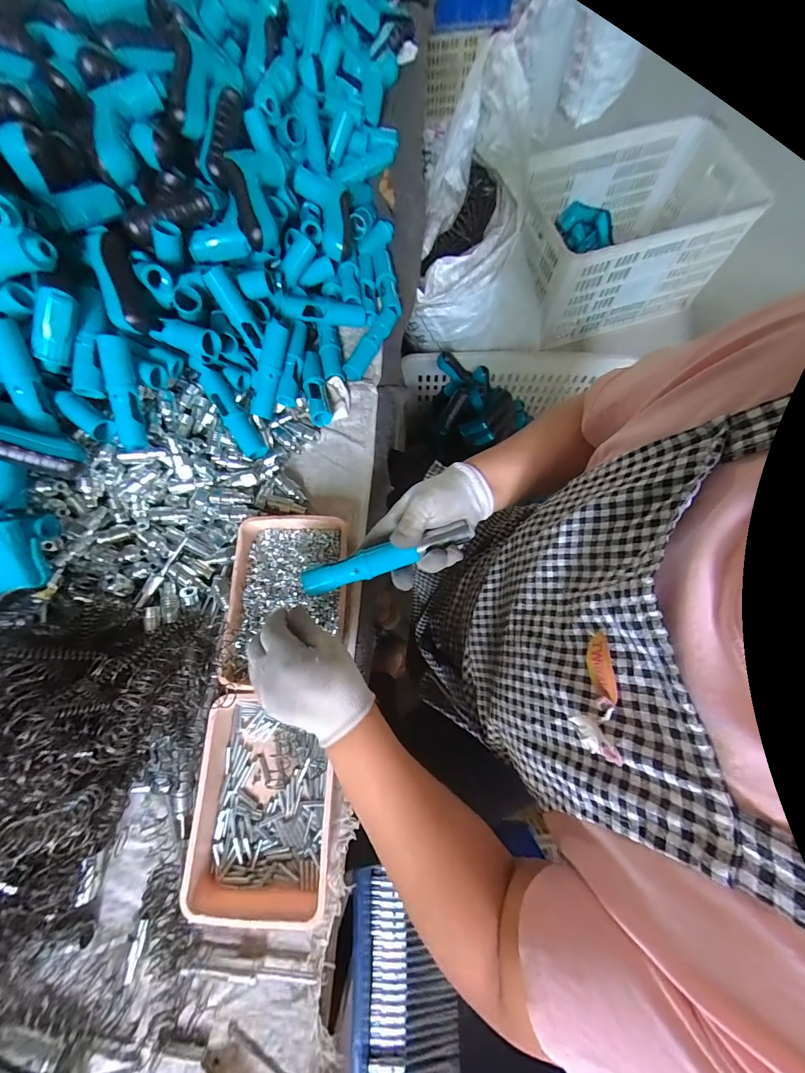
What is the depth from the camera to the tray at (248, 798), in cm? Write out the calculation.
Opposite edges: (248, 693), (220, 926)
Real size across the view ≈ 24.9 cm
Size in pixels = √((248 − 220)² + (926 − 693)²) = 235 px
Focal length ≈ 360 px
Depth = focal length × real size ÷ size in pixels = 360 × 24.9 ÷ 235 = 38.1 cm
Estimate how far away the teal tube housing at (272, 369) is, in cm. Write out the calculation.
Opposite edges: (280, 321), (259, 417)
Real size across the view ≈ 13.5 cm
Size in pixels = √((280 − 259)² + (417 − 321)²) = 98 px
Depth = focal length × real size ÷ size in pixels = 360 × 13.5 ÷ 98 = 49.6 cm
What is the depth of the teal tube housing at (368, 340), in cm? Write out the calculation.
Opposite edges: (393, 307), (348, 380)
Real size across the view ≈ 13.1 cm
Size in pixels = √((393 − 348)² + (380 − 307)²) = 86 px
Depth = focal length × real size ÷ size in pixels = 360 × 13.1 ÷ 86 = 54.8 cm
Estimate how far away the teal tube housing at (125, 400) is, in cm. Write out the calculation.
Opposite edges: (110, 334), (135, 451)
Real size across the view ≈ 14.3 cm
Size in pixels = √((135 − 110)² + (451 − 334)²) = 120 px
Depth = focal length × real size ÷ size in pixels = 360 × 14.3 ÷ 120 = 42.9 cm
